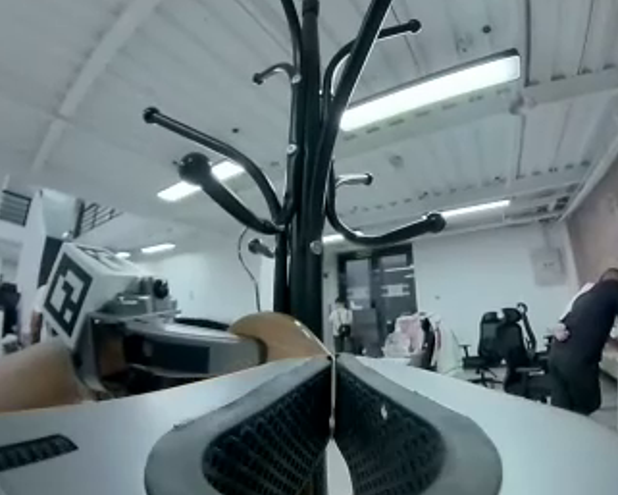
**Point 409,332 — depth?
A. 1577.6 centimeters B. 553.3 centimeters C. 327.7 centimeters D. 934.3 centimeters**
C.

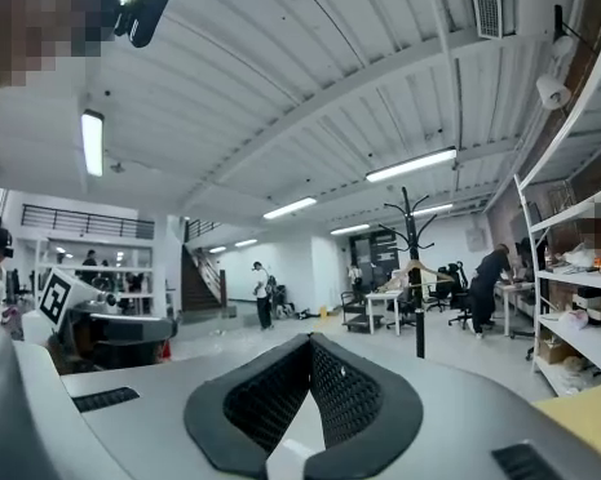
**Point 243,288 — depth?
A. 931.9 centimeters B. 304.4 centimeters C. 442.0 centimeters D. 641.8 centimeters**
D.

